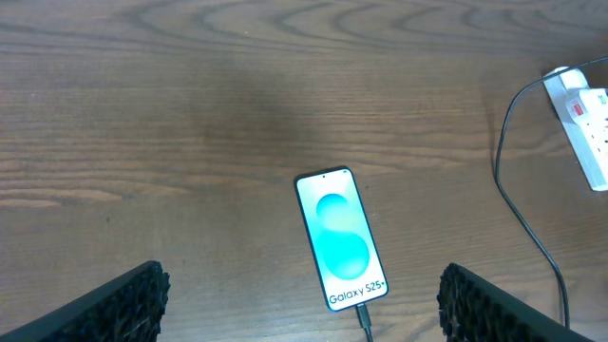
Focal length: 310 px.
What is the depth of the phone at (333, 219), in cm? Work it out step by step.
Actual span ≈ 15.9 cm
Edges: (318, 171), (360, 302)
Span in pixels = sqrt((360 - 318)^2 + (302 - 171)^2) = 138 px
Depth = focal length * actual span / span in pixels = 310 * 15.9 / 138 = 35.7 cm
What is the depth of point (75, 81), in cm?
37.0
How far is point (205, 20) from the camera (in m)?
0.433
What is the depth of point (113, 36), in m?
0.398
